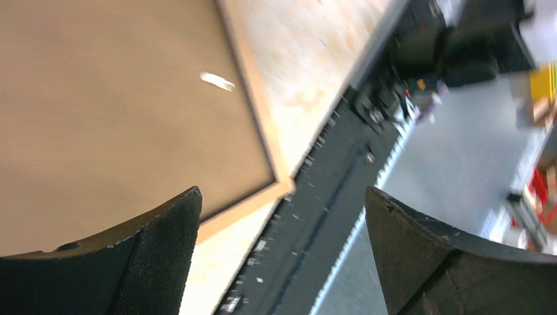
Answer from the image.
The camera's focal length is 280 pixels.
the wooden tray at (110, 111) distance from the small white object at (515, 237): 830mm
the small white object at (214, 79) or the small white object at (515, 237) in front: the small white object at (214, 79)
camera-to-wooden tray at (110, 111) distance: 211mm
